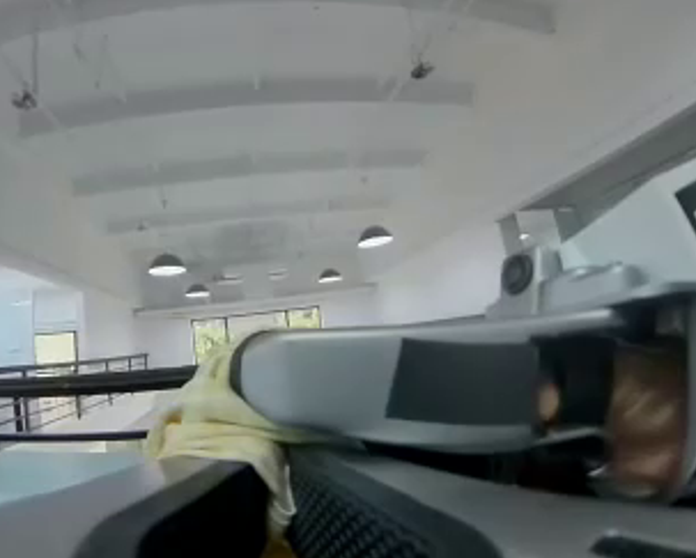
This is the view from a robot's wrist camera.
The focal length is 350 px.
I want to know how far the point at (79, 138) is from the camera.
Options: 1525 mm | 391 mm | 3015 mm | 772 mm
3015 mm
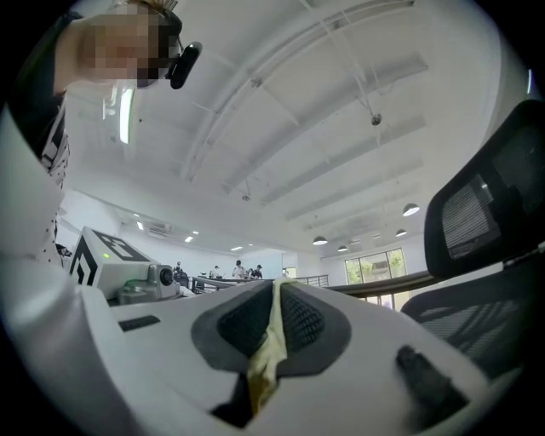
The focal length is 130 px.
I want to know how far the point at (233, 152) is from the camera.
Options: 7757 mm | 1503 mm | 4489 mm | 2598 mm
2598 mm
